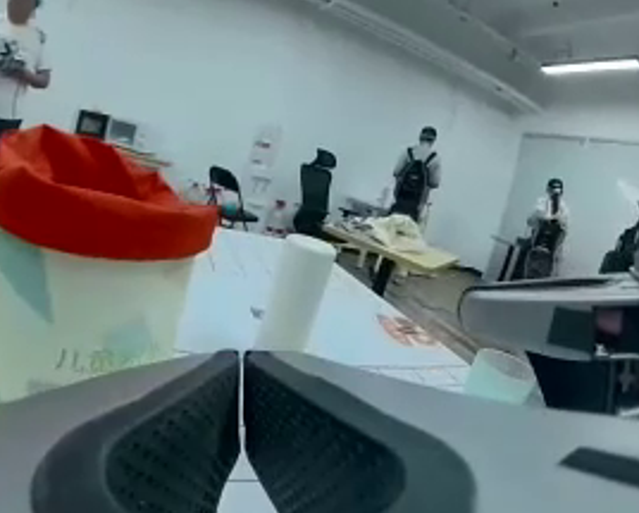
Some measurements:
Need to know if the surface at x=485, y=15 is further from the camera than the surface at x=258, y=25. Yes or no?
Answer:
Yes.
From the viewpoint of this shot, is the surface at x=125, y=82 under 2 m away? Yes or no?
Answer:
No.
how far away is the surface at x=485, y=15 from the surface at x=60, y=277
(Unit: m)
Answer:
Approx. 5.79 m.
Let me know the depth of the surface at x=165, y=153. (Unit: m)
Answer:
Approx. 3.39 m.
